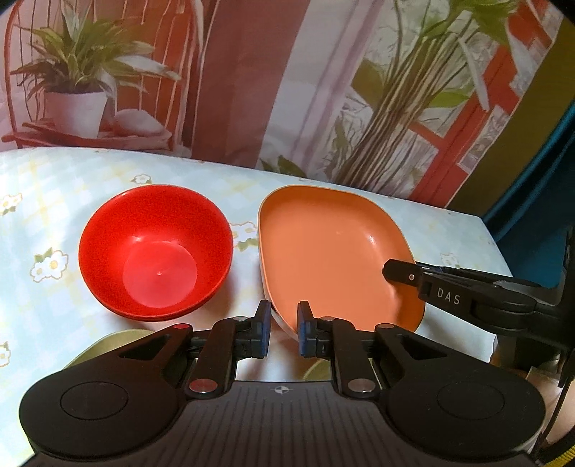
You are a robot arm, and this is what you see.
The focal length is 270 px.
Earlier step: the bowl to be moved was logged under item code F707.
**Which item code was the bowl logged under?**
The bowl was logged under item code F707.

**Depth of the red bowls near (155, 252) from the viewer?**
Roughly 210 millimetres

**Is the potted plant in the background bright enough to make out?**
Yes, the scene is well lit and the plant's leaves can be made out clearly.

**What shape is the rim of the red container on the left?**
Its rim is round.

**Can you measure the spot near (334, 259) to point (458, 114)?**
Roughly 333 millimetres

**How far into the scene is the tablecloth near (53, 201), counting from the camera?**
Roughly 220 millimetres

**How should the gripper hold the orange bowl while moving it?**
Keep a firm but gentle grip on its rim and move it slowly so it doesn't slip or knock the other dishes.

